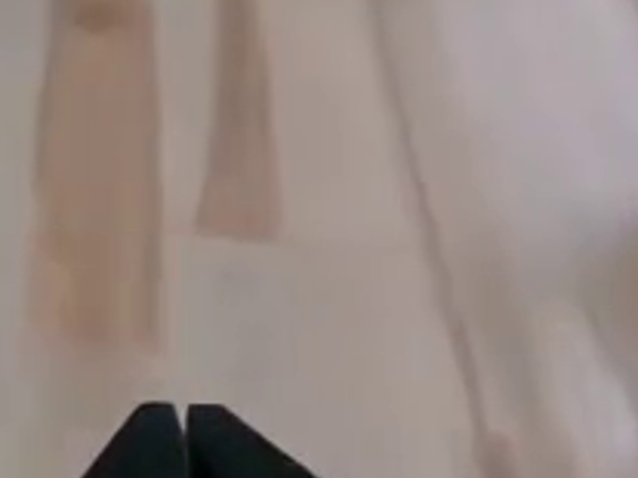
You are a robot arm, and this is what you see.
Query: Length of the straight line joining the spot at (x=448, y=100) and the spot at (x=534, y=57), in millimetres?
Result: Looks like 63 millimetres.
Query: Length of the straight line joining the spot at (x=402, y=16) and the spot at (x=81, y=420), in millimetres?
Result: Looks like 251 millimetres.
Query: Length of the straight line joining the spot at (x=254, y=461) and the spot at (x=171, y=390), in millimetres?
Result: Looks like 208 millimetres.
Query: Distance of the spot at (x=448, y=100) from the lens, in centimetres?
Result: About 43 centimetres from the camera.
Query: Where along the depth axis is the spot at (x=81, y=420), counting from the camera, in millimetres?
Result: I'd estimate 276 millimetres.
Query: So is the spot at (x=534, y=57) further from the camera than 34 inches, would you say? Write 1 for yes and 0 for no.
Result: 0
